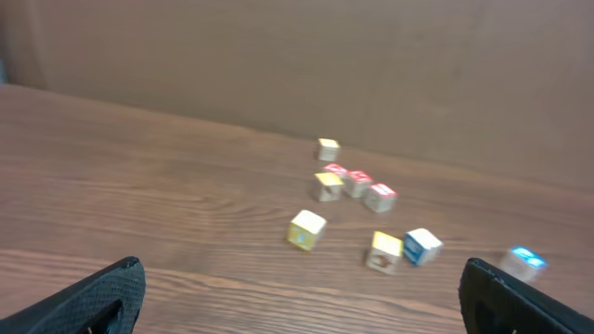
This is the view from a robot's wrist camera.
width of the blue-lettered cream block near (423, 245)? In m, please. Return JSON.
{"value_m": 0.045}

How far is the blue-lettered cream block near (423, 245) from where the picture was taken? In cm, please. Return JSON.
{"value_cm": 34.9}

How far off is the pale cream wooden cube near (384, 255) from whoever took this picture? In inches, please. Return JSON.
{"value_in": 12.9}

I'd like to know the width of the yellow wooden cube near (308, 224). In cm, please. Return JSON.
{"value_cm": 3.4}

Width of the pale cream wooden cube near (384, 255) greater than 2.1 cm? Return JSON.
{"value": true}

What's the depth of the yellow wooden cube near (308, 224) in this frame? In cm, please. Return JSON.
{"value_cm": 34.1}

